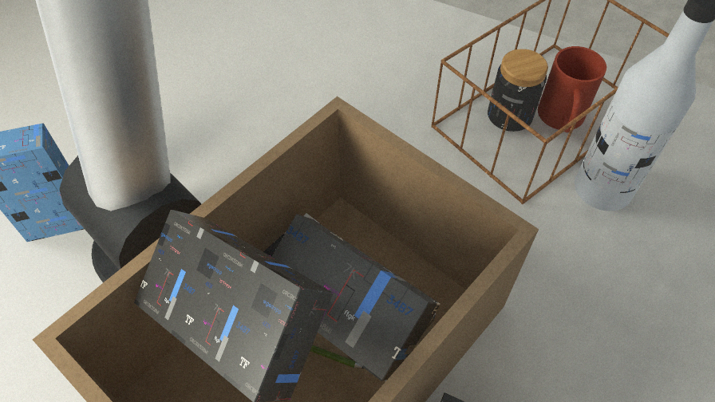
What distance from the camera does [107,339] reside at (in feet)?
1.950

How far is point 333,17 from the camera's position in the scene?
1030mm

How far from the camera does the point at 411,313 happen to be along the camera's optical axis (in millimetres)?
586

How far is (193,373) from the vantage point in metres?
0.688

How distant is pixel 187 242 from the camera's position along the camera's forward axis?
0.549 metres

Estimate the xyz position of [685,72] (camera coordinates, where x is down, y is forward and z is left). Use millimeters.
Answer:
(-130, 640, -332)

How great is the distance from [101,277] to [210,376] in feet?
0.561

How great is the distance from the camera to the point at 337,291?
621mm

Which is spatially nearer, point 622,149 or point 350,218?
point 622,149

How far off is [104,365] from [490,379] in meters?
0.400

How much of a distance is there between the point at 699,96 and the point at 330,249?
0.642 m

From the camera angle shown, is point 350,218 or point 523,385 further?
point 350,218

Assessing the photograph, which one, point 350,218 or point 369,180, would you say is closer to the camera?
point 369,180

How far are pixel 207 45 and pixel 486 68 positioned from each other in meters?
0.434

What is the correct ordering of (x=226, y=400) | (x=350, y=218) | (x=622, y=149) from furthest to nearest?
(x=350, y=218), (x=622, y=149), (x=226, y=400)

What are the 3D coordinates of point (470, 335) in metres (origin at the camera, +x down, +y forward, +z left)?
(0.139, 0.651, -0.116)

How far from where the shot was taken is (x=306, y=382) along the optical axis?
68.3 cm

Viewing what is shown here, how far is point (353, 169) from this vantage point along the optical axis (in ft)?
2.454

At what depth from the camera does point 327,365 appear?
693 millimetres

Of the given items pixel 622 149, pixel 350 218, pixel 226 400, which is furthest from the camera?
pixel 350 218

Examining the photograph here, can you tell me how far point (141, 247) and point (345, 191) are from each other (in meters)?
0.265

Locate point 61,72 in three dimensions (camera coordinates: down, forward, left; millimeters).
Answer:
(-105, 515, 241)

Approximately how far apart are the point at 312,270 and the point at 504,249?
0.626ft
